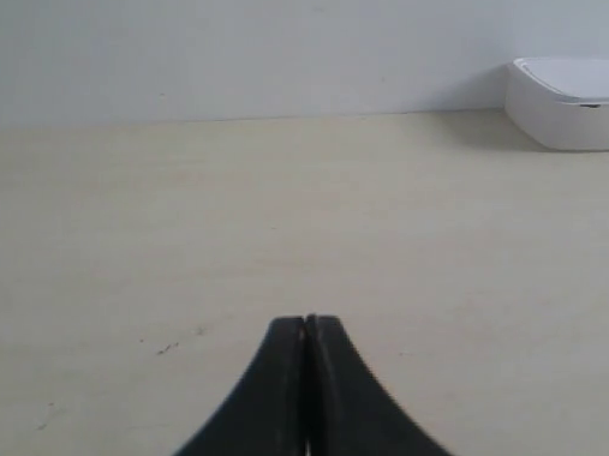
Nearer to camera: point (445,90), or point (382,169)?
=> point (382,169)
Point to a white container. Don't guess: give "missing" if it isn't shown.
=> (597,101)
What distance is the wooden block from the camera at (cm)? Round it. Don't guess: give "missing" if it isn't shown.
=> missing
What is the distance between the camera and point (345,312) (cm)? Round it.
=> 40 cm
